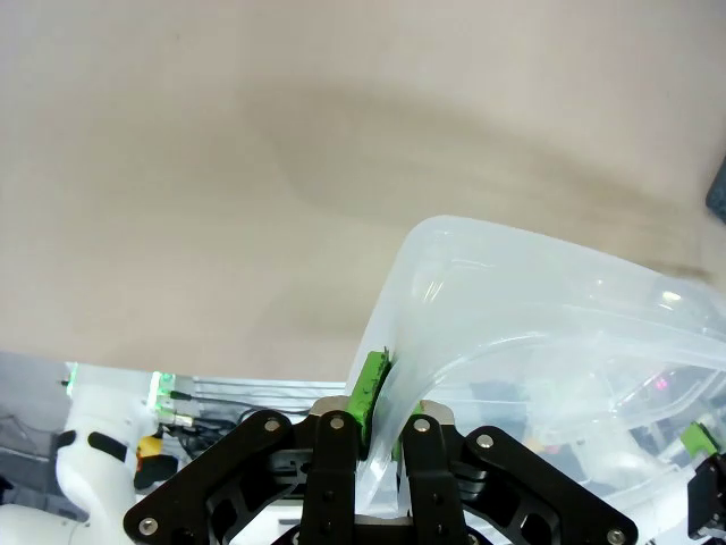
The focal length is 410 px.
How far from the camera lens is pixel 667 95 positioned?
27.4 cm

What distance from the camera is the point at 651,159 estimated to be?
315 mm

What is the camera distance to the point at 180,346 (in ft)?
1.272

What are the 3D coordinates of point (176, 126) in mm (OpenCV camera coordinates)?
(-131, -107, 256)

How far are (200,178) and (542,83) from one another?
0.876 feet

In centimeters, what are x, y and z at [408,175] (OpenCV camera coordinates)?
(3.5, -7.8, 30.5)

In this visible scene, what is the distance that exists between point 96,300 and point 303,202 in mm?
225

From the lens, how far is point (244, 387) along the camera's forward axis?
0.661 metres

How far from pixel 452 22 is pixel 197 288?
0.295 meters

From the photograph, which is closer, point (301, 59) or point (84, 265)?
point (301, 59)

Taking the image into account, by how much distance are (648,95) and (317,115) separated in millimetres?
286

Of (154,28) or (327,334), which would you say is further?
(327,334)

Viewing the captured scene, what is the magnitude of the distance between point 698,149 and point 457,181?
0.926ft

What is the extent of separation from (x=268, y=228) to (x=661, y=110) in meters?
0.369

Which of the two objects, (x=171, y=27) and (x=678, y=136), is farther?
(x=678, y=136)

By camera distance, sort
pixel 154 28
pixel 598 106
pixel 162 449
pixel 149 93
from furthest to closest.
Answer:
pixel 162 449
pixel 598 106
pixel 149 93
pixel 154 28

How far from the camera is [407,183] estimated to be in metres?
0.309

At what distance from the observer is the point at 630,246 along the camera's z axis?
0.380 metres

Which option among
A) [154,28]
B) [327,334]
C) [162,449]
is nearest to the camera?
[154,28]

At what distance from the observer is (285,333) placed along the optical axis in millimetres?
391

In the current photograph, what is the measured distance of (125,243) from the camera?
30.5 centimetres

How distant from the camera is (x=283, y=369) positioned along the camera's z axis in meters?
0.426

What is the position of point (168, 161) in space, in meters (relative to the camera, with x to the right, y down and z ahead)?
(-0.142, -0.085, 0.270)
